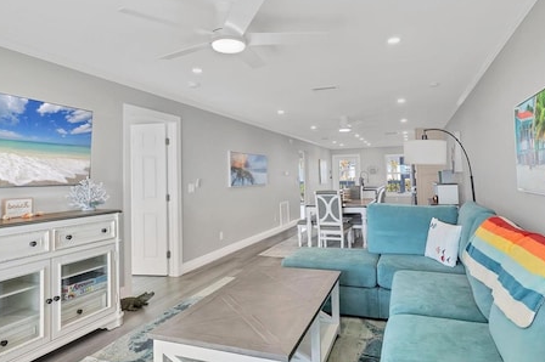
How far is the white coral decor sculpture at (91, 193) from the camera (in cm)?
291.6
